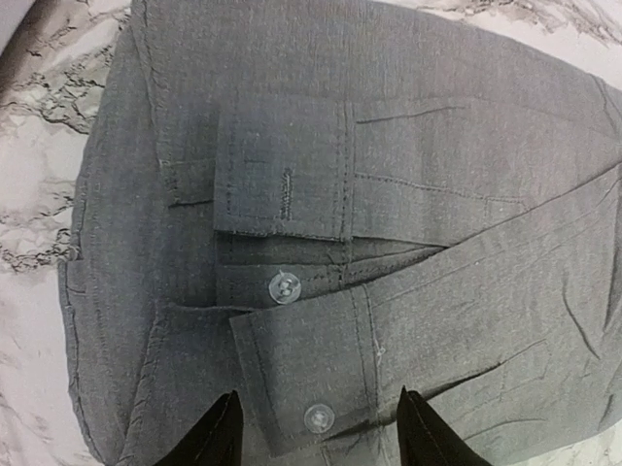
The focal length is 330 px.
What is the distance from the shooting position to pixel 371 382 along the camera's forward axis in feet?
0.41

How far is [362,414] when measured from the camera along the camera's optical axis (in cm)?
12.5

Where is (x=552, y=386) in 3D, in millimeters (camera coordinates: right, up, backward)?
(142, -89, -148)

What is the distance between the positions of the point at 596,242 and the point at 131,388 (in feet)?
0.86

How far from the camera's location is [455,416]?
14.1 cm

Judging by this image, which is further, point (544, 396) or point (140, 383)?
point (544, 396)

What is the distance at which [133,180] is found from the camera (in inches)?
4.82

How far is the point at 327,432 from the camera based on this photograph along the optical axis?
0.386ft

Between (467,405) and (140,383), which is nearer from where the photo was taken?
(140,383)

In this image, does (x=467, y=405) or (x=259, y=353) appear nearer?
(x=259, y=353)

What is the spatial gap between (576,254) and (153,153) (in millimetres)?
223

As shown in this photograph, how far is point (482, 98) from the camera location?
5.44 inches

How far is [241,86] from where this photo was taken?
128 millimetres

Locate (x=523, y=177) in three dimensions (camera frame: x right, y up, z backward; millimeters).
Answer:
(103, 31, -140)

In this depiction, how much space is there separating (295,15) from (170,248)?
0.12 m

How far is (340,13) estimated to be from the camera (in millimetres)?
132

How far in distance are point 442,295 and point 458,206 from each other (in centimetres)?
4.0
